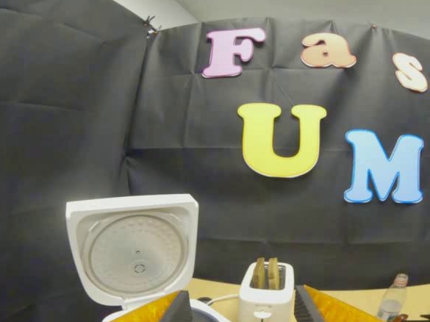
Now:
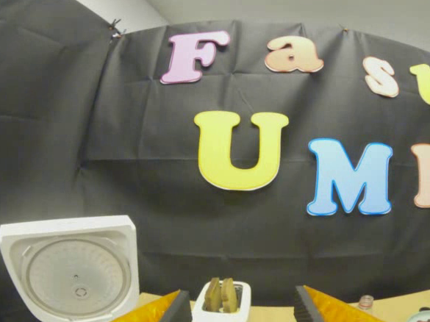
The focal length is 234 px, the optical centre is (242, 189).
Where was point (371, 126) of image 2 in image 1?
[403, 118]
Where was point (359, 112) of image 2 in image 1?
[392, 105]
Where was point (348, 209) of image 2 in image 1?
[382, 198]
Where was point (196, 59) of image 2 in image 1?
[235, 55]
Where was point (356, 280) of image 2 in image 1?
[388, 266]
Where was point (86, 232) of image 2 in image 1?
[153, 208]
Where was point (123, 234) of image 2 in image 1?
[187, 210]
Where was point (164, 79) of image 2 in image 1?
[205, 73]
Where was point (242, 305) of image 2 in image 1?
[287, 283]
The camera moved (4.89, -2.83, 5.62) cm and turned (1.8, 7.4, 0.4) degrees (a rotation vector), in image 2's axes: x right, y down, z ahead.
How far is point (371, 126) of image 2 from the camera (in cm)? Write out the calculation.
In image 1: (403, 118)
Lens distortion: too large to triangulate
Estimated depth ≈ 85.8 cm
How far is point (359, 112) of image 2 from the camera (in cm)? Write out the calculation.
In image 1: (392, 105)
Lens distortion: too large to triangulate
Estimated depth ≈ 85.9 cm
